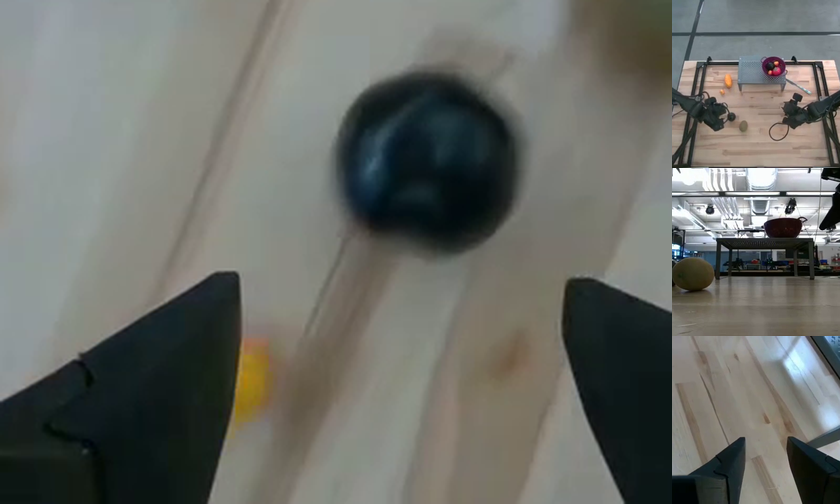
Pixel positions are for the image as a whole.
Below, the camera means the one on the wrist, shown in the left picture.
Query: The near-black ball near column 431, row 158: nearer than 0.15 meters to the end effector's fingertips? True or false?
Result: true
